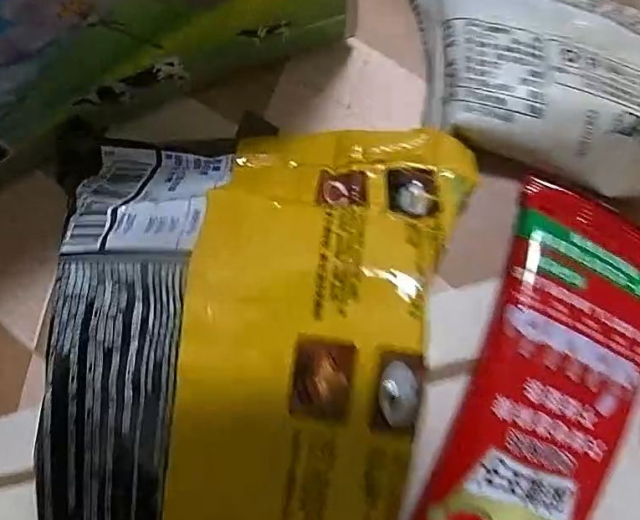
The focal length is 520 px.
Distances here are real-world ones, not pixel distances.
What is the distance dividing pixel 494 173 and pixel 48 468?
0.156 meters

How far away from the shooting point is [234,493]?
0.112m

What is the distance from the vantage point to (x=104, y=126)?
0.506ft

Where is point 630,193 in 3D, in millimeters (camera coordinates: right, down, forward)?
(98, -26, 141)

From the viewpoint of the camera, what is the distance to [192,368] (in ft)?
0.383

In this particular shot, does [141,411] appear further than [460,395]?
No

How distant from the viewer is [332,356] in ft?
0.388

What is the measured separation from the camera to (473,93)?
13.9 cm

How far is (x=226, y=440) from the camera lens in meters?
0.114

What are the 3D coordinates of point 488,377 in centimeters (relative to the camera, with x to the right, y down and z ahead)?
(5.1, 3.2, 14.5)

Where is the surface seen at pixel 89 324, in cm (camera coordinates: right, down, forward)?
(-5.8, 1.5, 12.0)

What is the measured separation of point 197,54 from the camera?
134mm

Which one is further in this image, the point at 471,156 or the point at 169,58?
the point at 471,156

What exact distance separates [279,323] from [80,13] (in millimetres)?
84

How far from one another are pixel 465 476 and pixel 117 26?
152 mm

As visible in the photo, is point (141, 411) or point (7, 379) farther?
point (7, 379)

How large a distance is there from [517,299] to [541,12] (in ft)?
0.307

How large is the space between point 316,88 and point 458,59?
1.81 inches

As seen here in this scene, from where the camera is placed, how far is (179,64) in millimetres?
136

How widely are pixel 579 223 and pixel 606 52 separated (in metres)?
0.059

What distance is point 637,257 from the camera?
14.9 centimetres
